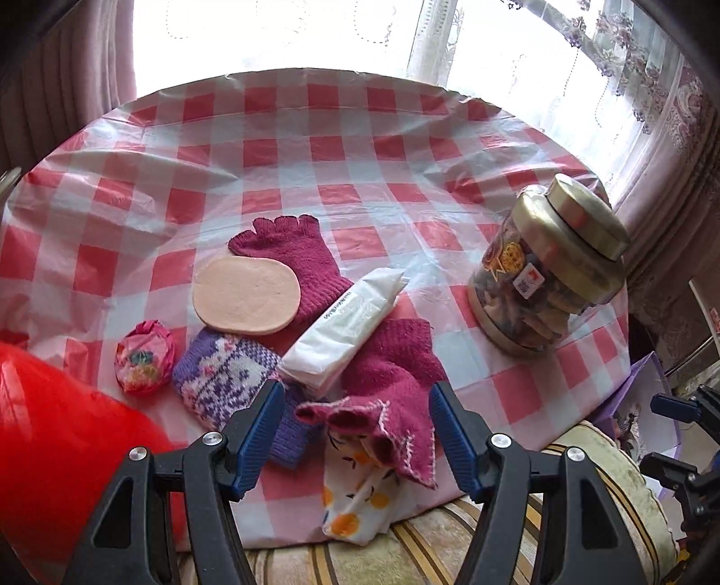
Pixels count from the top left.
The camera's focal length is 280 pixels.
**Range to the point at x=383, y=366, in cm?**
around 21.8 cm

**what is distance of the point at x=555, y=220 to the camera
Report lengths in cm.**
around 17.2 cm

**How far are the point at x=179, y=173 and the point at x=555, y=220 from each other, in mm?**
around 449 mm

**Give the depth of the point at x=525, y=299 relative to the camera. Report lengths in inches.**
around 8.6 in

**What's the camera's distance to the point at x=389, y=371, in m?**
around 0.215 m

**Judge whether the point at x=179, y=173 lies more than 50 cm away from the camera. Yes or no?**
no

